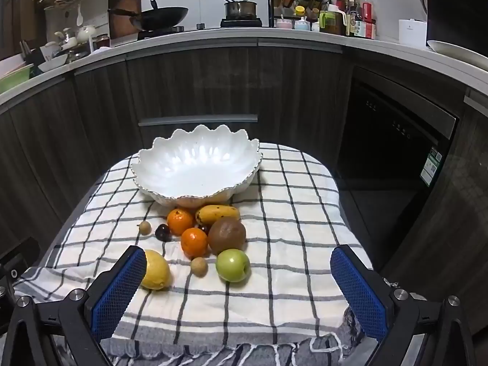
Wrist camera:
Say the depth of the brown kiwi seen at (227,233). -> 32.9cm
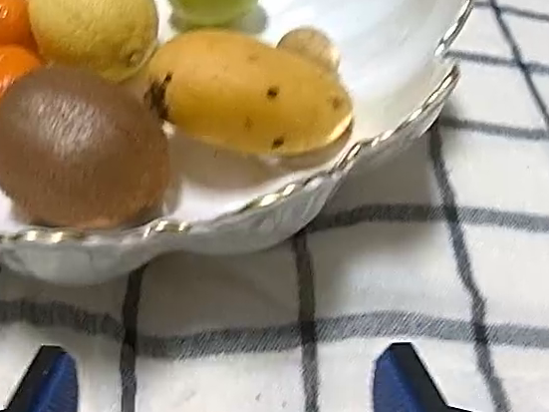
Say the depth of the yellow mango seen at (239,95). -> 19.8cm
